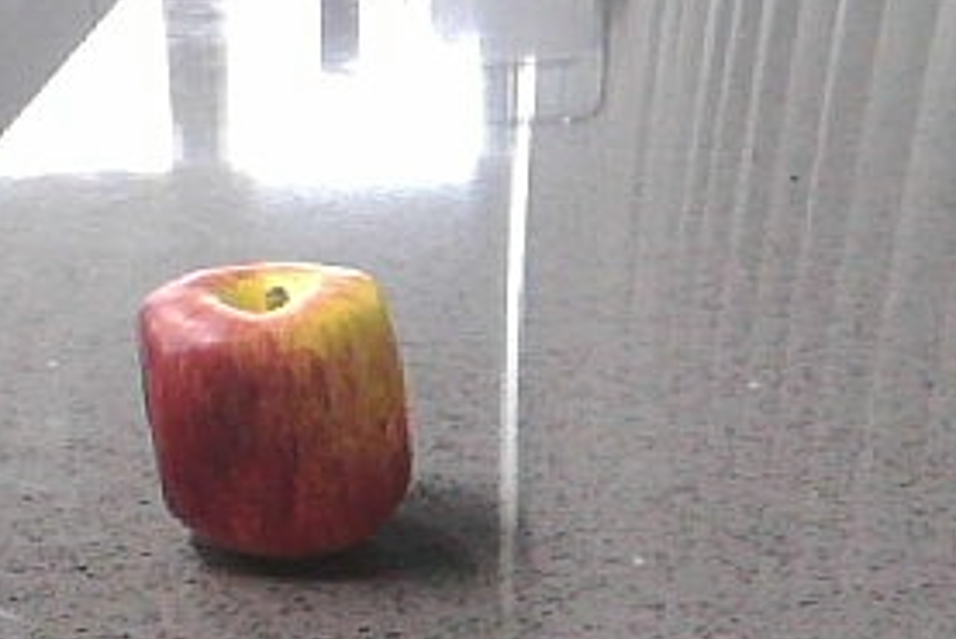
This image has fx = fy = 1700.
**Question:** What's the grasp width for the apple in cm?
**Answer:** ~6.1 cm

